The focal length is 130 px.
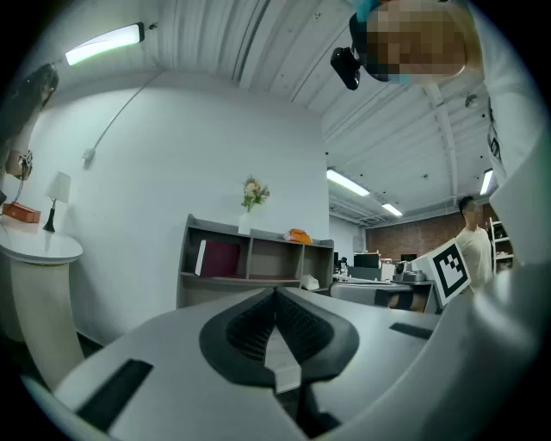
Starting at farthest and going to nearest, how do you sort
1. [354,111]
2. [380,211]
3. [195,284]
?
[380,211]
[354,111]
[195,284]

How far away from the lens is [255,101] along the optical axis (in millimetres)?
1075

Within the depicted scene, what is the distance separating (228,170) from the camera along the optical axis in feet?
2.673

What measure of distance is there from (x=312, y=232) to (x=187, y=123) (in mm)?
1315

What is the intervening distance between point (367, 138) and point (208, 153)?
236.9 cm

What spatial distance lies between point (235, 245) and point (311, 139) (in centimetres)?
132.4

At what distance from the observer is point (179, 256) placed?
0.601 m

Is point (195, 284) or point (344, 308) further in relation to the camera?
point (195, 284)

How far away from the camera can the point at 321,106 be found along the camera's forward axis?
4.680 ft

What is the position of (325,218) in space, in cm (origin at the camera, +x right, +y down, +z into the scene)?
(41.5, -2.5, 106.9)

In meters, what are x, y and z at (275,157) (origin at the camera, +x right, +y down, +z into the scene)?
(-0.003, -0.522, 0.994)

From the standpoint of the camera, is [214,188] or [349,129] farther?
[349,129]

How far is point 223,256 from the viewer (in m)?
0.586

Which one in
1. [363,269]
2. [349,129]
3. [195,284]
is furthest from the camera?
[363,269]

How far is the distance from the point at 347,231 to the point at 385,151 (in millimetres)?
3191

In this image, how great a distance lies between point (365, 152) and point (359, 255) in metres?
2.132

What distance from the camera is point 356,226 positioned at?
4776mm

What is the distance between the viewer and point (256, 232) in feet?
2.601

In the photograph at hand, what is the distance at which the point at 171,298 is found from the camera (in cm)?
53.1

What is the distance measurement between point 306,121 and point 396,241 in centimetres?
531.9

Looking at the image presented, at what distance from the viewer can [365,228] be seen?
4.936 meters

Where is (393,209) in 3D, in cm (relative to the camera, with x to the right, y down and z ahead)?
(331.1, -32.8, 295.6)

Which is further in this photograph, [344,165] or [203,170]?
[344,165]
